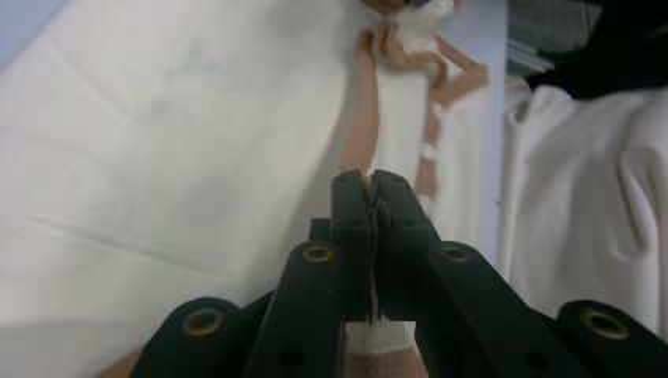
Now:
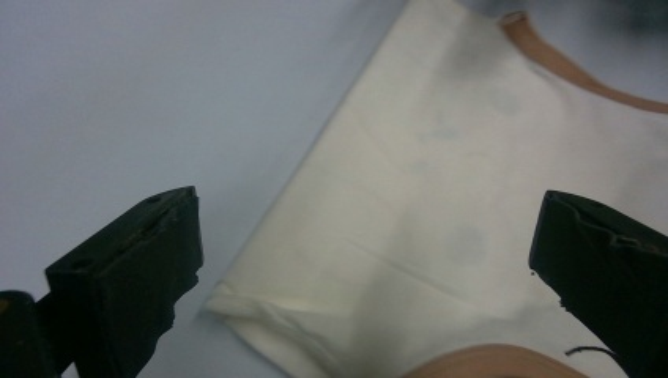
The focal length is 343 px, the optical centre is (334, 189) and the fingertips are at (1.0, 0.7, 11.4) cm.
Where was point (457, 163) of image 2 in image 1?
[213, 100]
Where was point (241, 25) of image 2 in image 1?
out of view
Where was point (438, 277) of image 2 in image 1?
[168, 247]
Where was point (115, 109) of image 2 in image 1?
out of view
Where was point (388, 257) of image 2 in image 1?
[95, 232]
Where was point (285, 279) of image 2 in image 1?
out of view
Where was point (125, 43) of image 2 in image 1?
out of view
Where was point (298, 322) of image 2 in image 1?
out of view
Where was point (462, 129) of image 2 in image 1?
[225, 58]
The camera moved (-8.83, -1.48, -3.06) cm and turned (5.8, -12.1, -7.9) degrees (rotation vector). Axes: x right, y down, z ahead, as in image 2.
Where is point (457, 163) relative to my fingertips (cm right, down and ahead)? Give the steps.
Same point in image 1: (213, 100)
Lens distortion: small
Corrected for the turn = (213, 100) rotated by (-5.8, 12.1, 7.9) degrees = (301, 130)
Parallax in x = 301 - 457 = -156 px
Pixels from centre = 301 - 334 = -33 px
Depth = (focal length · move right - pixels from centre · move ahead) / parallax = (343 · (-8.83) - (-33) · (-3.06)) / (-156) = (-3028.69 - 100.98) / (-156) = -3129.67 / (-156) = 20.1 cm
Right of the camera = (x - centre x) · depth / focal length = (457 - 334) · 20.1 / 343 = 7.2 cm
Down from the camera = (y - centre y) · depth / focal length = (163 - 189) · 20.1 / 343 = -1.5 cm
Offset = (right, down, depth) - fingertips = (7.2, -1.5, 20.1) - (1.0, 0.7, 11.4) = (6.2, -2.2, 8.7) cm
Between the fingers? no
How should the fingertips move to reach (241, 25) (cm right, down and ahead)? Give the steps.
Same point in image 1: out of view, so can't triangulate
Depth by eye ≈ 25.3 cm
Right of the camera = (x - centre x) · depth / focal length = (241 - 334) · 25.3 / 343 = -6.9 cm
Down from the camera = (y - centre y) · depth / focal length = (25 - 189) · 25.3 / 343 = -12.1 cm
Offset = (right, down, depth) - fingertips = (-6.9, -12.1, 25.3) - (1.0, 0.7, 11.4) = (-7.9, -12.8, 13.9) cm
Between the fingers? no
